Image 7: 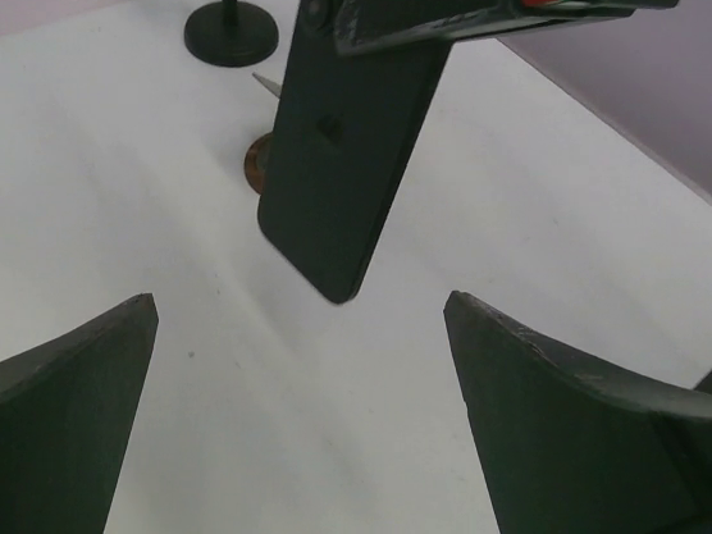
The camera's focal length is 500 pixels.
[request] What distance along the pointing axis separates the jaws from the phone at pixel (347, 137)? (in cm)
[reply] ~7.0 cm
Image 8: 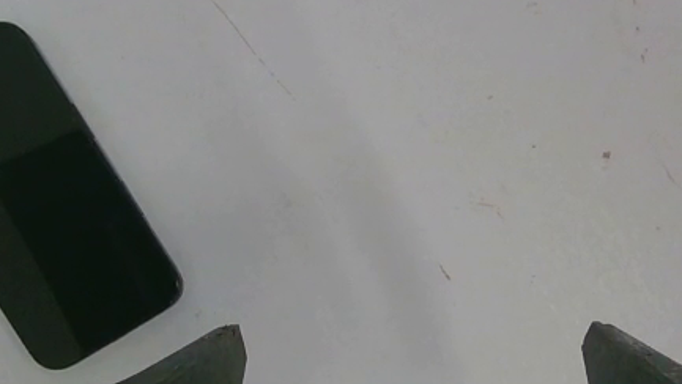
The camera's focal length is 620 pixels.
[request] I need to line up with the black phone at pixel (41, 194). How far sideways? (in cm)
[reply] left by 16.5 cm
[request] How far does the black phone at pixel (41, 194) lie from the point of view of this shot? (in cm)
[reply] ~26.9 cm
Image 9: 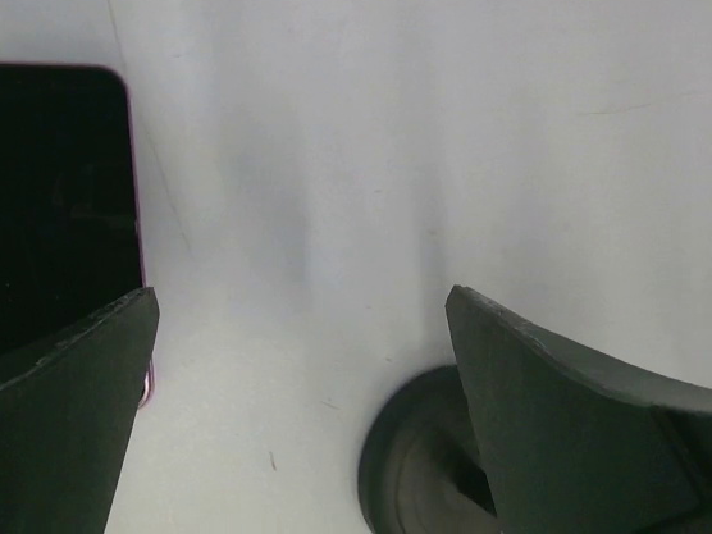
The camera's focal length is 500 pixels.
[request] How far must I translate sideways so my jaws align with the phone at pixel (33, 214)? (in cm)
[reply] left by 11.1 cm
